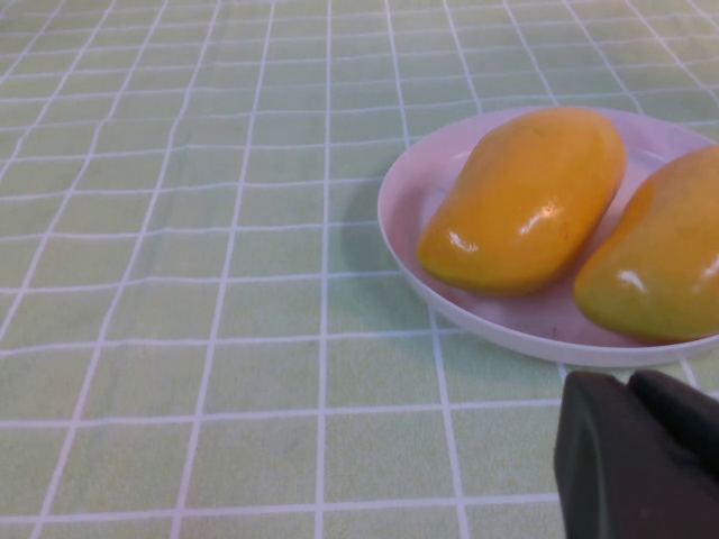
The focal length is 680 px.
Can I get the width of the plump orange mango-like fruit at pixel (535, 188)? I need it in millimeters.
Roughly 63 mm.
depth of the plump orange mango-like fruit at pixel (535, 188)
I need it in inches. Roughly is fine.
That's 11 in.
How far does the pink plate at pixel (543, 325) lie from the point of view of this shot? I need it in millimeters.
The camera is 291 mm from the pink plate at pixel (543, 325).
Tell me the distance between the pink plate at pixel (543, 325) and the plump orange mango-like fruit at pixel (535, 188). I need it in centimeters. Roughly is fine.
Best guess: 6 cm.
